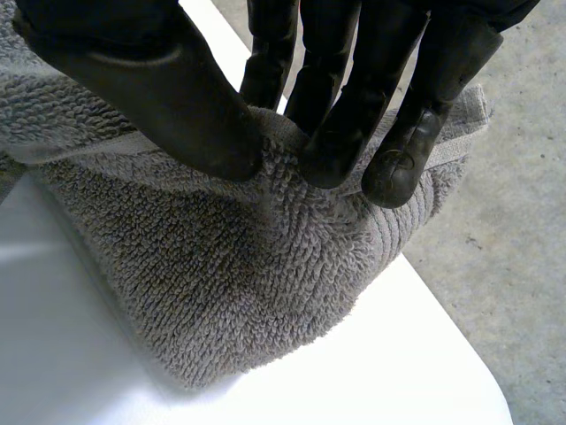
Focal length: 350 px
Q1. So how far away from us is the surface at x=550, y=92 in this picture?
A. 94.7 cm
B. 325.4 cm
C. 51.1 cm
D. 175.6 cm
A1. C. 51.1 cm

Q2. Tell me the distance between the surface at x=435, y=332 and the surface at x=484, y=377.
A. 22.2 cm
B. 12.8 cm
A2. B. 12.8 cm

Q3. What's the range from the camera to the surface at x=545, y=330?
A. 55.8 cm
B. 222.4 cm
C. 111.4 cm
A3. A. 55.8 cm

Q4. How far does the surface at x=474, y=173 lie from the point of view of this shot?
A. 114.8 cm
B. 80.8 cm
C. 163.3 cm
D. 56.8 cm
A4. D. 56.8 cm

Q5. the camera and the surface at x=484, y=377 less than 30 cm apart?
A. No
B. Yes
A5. A. No

